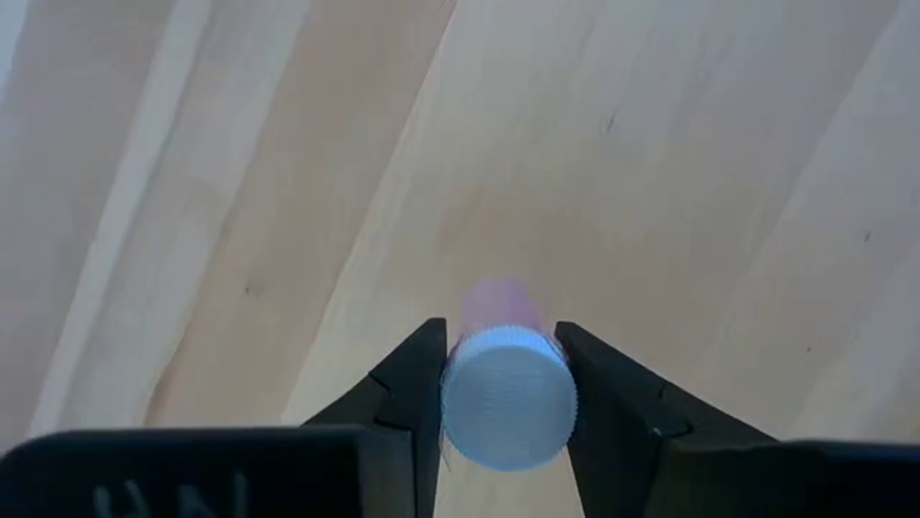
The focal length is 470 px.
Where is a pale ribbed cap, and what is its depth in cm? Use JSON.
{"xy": [509, 396], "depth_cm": 8.3}
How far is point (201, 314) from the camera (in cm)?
18.2
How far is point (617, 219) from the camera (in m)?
0.174
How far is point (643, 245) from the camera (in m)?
0.175
